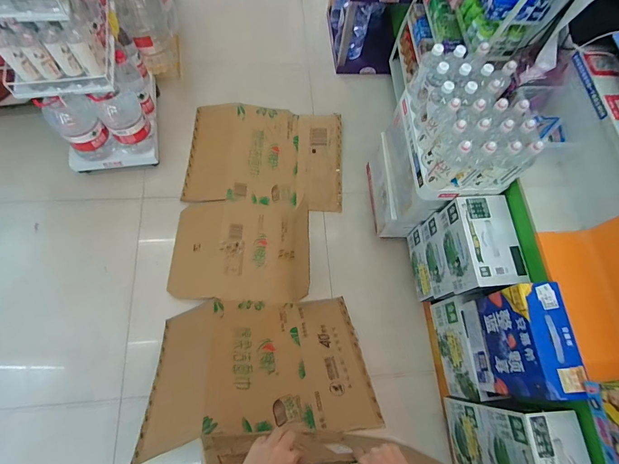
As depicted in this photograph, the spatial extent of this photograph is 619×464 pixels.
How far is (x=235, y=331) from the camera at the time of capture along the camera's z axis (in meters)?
1.188

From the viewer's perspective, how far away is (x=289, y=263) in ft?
4.664

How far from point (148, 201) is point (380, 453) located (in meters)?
1.349

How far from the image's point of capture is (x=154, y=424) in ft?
3.131

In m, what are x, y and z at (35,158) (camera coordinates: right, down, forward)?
(-1.170, -0.316, 1.465)

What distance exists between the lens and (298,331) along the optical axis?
49.08 inches

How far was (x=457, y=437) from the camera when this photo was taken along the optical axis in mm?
1132

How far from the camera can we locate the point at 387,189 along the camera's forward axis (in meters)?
1.321

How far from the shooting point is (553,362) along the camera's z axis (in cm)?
80.0

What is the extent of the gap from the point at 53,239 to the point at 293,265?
39.90 inches

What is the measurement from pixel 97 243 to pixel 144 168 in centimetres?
37.5

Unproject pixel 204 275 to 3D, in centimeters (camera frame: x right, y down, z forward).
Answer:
(-40.7, 17.0, 133.5)

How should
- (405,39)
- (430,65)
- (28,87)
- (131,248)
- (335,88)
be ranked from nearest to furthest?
(430,65) → (28,87) → (131,248) → (405,39) → (335,88)

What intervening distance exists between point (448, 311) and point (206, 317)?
0.855 metres

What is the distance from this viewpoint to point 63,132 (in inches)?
49.18

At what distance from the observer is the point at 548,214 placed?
1.045m

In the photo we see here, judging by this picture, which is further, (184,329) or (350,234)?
(350,234)

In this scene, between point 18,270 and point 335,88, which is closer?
point 18,270

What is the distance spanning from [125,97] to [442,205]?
3.812 ft

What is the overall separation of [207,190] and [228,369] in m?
0.767

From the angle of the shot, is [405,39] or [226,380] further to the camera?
[405,39]

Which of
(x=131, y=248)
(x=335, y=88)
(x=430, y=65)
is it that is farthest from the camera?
(x=335, y=88)

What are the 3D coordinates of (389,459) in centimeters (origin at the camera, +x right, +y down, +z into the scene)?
(12.6, 35.9, 54.1)
